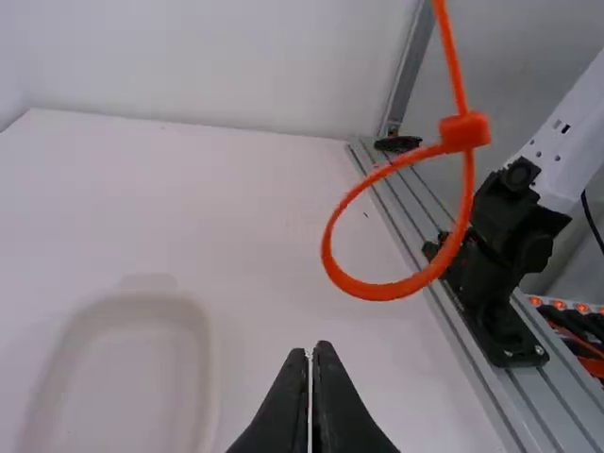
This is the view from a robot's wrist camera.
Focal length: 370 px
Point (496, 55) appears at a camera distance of 831 millimeters.
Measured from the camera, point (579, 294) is 1389 millimeters away.
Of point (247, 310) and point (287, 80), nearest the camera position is point (247, 310).
